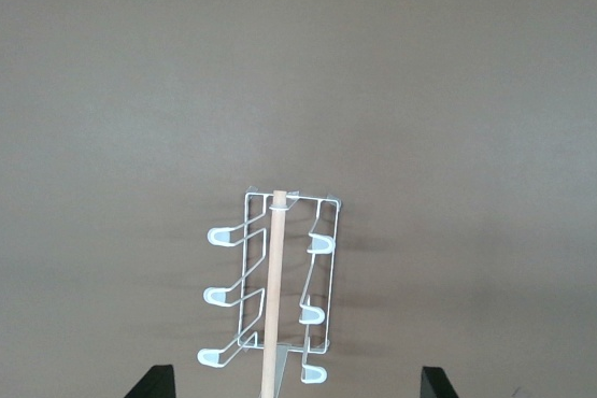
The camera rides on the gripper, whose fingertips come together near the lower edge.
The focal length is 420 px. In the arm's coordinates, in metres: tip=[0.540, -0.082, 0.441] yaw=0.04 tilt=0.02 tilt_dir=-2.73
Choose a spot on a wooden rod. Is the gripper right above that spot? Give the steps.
Wooden rod: at (275, 245)
Spot straight below the gripper: (322, 247)
Gap right in the image ≈ -0.043 m
Gap up in the image ≈ 0.026 m
Image right, in the arm's axes = (cos(yaw), sin(yaw)) = (cos(0.04), sin(0.04)) = (0.999, 0.040)
Image up, in the arm's axes = (-sin(yaw), cos(yaw)) = (-0.040, 0.999)
Move = gap right * image right + gap up * image up = -0.043 * (0.999, 0.040) + 0.026 * (-0.040, 0.999) = (-0.044, 0.024) m
Target = tip + move = (0.540, -0.082) + (-0.044, 0.024) = (0.496, -0.058) m
Length of the move = sqrt((-0.044)^2 + 0.024^2) = 0.050 m
Lined up (within 0.02 m)? 0.050 >= 0.02, so no
